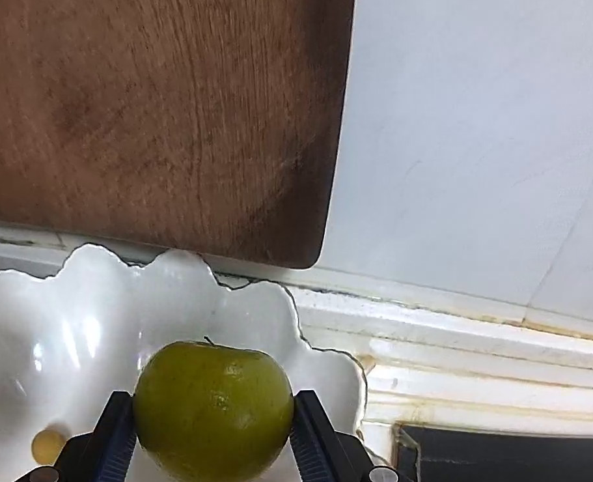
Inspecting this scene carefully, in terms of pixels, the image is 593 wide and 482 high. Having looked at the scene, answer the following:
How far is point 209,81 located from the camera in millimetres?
144

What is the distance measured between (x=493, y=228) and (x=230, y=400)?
0.179 metres

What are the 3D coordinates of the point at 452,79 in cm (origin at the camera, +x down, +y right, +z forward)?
(-7.3, 7.3, 16.2)

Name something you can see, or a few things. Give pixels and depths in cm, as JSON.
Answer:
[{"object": "counter", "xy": [500, 385], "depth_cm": 26.0}, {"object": "green fruit", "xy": [214, 414], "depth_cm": 9.3}]

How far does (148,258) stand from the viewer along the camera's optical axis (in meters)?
0.246

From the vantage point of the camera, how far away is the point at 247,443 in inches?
3.69

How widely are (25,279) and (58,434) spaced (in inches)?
3.98

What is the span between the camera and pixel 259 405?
9.8 cm

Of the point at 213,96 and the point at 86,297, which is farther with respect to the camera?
the point at 86,297

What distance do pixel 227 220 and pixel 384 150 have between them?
0.084m

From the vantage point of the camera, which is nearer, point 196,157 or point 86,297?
point 196,157

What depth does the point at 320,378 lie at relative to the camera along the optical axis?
0.652 ft

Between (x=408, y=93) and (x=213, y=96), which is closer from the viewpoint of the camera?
(x=213, y=96)

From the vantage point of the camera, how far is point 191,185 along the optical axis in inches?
6.92

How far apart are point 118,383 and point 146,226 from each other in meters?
0.108

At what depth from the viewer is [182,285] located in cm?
23.4

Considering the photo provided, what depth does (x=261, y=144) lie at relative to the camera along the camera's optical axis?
6.25 inches

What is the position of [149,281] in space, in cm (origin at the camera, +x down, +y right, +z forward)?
(2.4, -9.0, 23.5)
